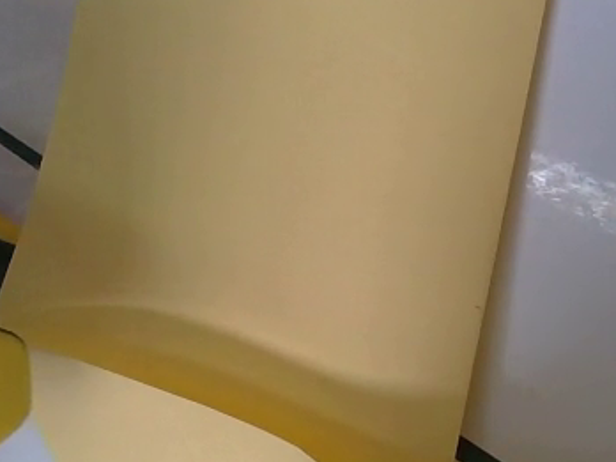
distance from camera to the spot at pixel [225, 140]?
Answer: 132 millimetres
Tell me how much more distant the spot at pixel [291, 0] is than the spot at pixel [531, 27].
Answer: 24 millimetres
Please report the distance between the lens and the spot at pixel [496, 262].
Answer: 104 millimetres
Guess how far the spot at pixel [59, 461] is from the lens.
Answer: 147 millimetres
